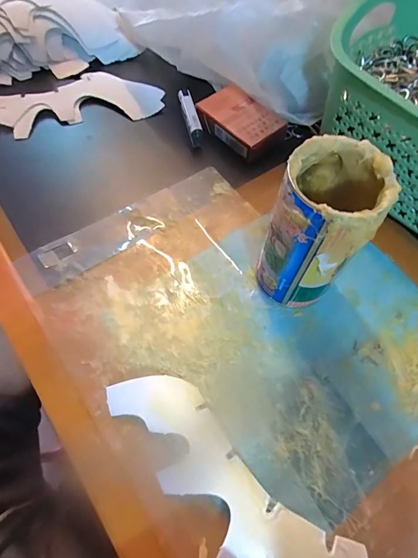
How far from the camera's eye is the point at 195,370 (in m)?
0.275

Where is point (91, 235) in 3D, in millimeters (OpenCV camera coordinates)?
(-109, -40, 338)

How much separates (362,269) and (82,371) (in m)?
0.253

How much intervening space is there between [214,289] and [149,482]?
0.153 metres

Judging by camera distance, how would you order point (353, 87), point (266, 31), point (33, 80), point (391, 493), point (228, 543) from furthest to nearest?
point (33, 80) > point (266, 31) > point (353, 87) > point (391, 493) > point (228, 543)

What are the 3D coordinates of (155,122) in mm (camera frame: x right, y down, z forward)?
(-62, -182, 420)

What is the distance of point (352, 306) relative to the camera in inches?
12.16

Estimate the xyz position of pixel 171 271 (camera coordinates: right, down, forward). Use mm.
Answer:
(-33, -7, 319)

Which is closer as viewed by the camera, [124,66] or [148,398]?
[148,398]

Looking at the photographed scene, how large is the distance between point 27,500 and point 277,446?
29.9 cm

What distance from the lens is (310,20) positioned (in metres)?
0.324

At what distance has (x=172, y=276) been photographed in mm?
316

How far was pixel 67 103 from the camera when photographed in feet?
1.369

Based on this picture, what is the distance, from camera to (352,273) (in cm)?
32.3

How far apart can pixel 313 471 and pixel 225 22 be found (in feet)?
1.203

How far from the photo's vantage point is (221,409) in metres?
0.261

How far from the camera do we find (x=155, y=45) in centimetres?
39.5

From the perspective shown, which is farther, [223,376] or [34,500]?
[34,500]

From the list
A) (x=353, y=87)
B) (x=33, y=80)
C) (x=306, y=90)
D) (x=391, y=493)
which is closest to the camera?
(x=391, y=493)

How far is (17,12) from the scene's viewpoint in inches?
16.84

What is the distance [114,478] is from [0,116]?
394 millimetres

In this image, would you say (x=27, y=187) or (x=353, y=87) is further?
(x=27, y=187)

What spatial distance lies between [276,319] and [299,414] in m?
0.075
